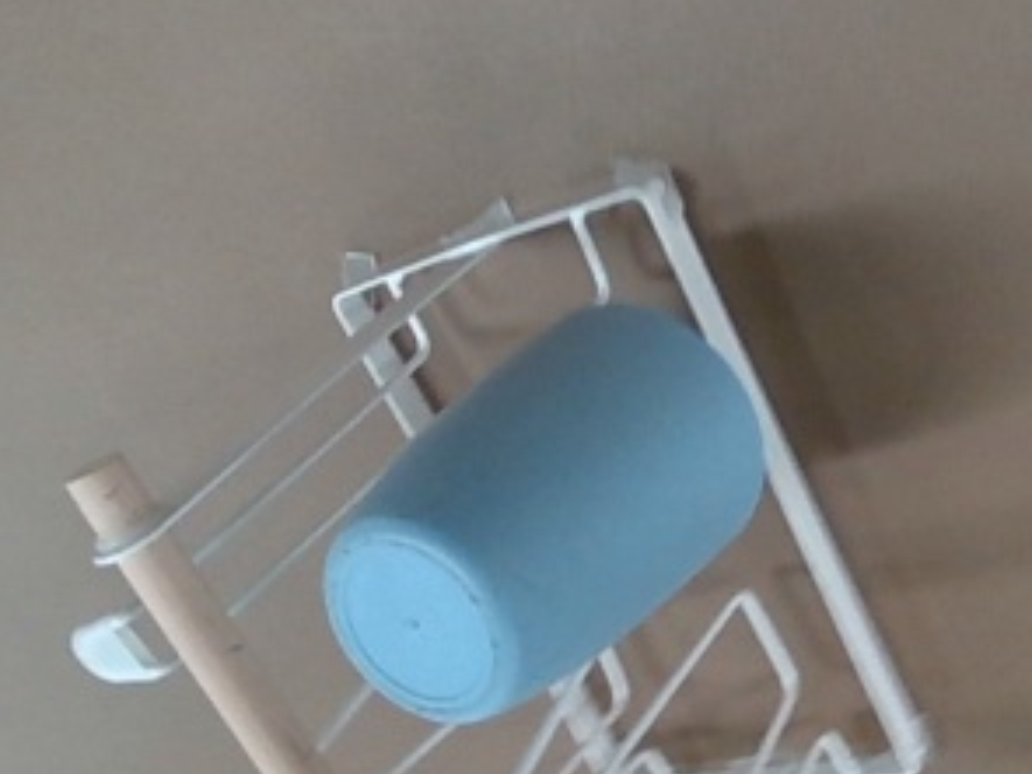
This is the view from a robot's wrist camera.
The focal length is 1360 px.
Relative to the camera, is the light-blue tumbler @ (561, 502) closer or farther than the white rack @ (599, 754)? -> closer
Does the width of the light-blue tumbler @ (561, 502) fall short of 84 mm? -> yes
The light-blue tumbler @ (561, 502) doesn't move. Which direction in the frame, up or down, does the white rack @ (599, 754) have to travel to reach it? -> up
